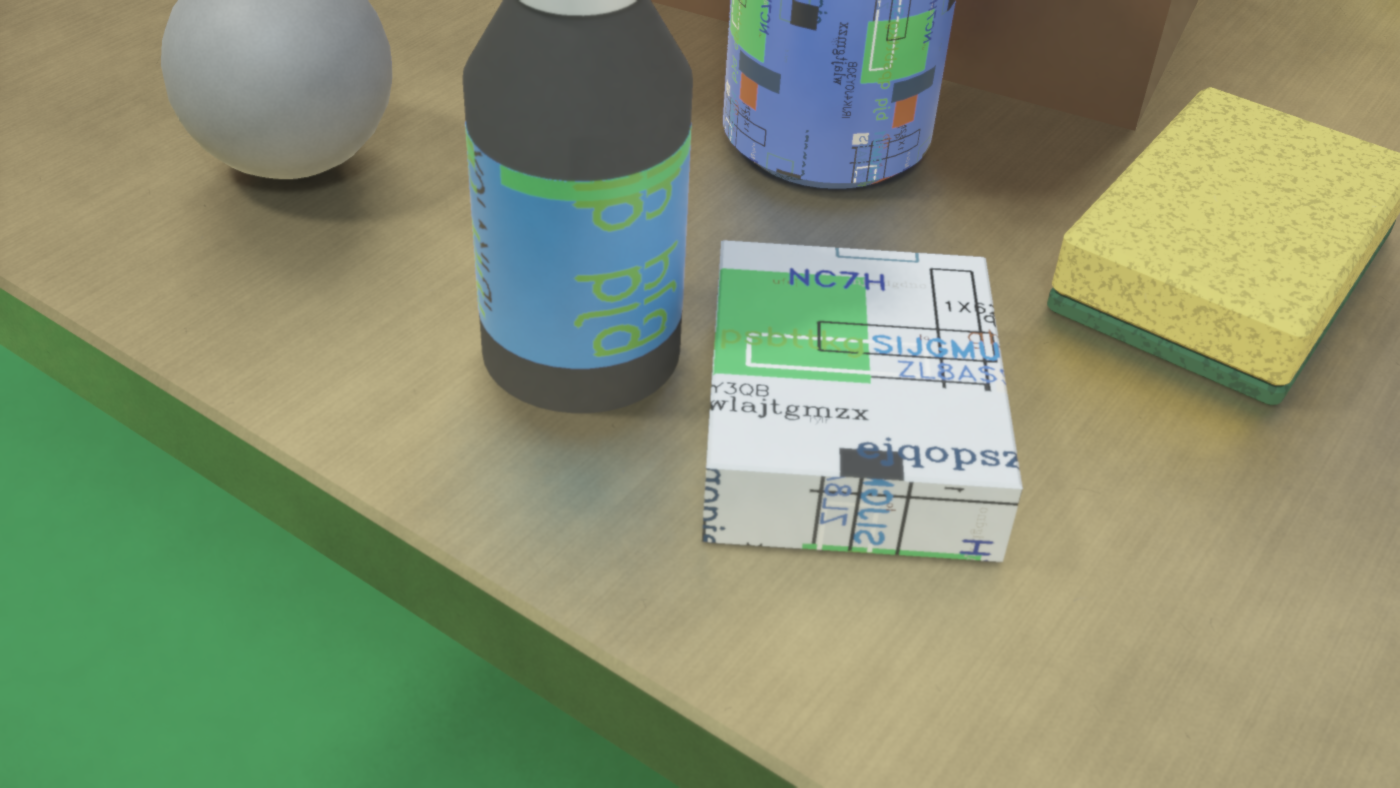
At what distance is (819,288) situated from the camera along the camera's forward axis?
0.37 metres

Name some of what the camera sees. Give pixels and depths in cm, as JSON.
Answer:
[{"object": "sponge", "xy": [1231, 242], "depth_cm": 39.2}]

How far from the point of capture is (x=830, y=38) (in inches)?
16.12

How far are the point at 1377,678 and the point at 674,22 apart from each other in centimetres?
32.1

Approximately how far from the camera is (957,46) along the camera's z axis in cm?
49.2

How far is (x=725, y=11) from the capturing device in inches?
20.58

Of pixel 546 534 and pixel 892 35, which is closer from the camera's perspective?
pixel 546 534

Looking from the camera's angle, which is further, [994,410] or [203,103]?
[203,103]

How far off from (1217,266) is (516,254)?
0.18 metres

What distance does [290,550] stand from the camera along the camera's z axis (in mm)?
1213

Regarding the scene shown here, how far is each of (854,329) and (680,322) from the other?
0.153 feet

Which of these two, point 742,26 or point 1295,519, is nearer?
point 1295,519

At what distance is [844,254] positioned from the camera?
0.38 metres

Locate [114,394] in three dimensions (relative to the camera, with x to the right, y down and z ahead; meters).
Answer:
(-0.155, 0.000, 0.392)

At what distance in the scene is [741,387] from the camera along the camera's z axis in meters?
0.34

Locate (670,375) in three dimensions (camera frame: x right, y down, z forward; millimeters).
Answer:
(-8, -5, 381)

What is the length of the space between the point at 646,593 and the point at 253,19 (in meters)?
0.19

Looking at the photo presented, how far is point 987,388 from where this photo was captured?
0.34 metres
